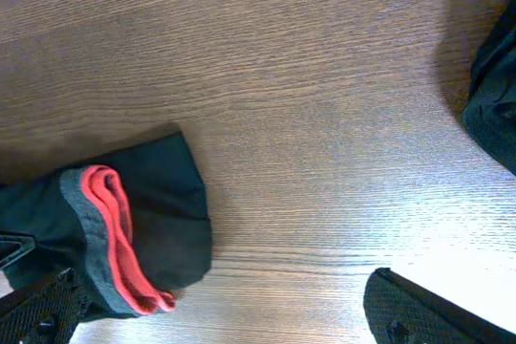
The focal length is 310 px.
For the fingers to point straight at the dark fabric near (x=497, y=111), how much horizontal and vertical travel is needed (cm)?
right: 20.4; up: 1.7

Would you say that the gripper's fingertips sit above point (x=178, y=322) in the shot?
yes

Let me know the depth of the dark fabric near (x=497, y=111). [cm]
22.8

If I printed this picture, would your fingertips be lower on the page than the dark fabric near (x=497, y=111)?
yes

